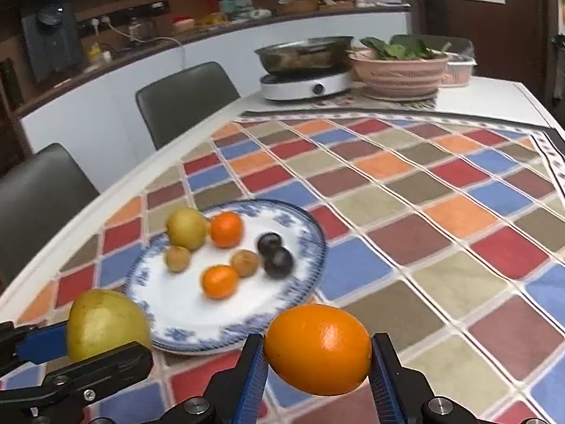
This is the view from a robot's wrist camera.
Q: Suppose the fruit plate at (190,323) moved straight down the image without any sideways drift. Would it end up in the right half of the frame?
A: No.
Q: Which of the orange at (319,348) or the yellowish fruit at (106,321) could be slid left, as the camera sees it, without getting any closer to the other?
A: The yellowish fruit.
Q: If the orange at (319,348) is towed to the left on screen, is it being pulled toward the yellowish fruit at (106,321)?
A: Yes.
